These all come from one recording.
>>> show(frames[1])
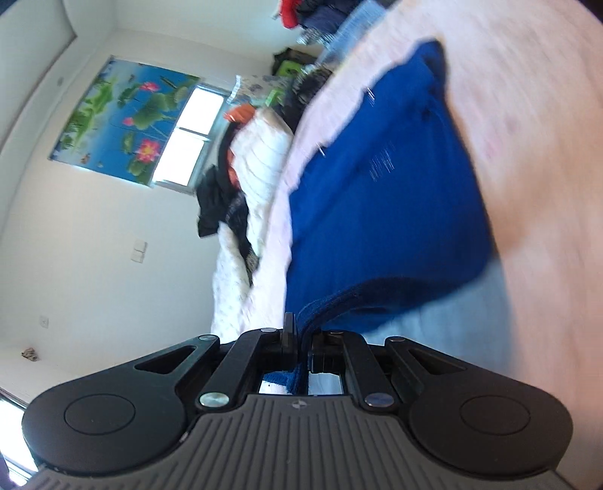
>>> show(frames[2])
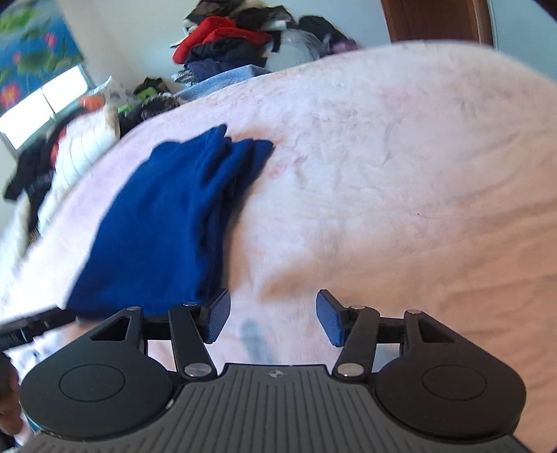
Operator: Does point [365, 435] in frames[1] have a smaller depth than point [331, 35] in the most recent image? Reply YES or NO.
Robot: YES.
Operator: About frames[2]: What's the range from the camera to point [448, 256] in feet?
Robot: 0.5 feet.
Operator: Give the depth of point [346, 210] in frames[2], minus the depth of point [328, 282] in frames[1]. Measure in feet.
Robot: -0.8 feet.
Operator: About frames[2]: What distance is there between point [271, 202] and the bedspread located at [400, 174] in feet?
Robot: 0.4 feet.
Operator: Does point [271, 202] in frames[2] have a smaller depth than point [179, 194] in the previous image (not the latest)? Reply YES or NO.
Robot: YES.
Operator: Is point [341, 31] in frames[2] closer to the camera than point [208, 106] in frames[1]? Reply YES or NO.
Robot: YES.
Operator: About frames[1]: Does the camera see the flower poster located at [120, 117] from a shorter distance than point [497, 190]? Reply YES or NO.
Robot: NO.
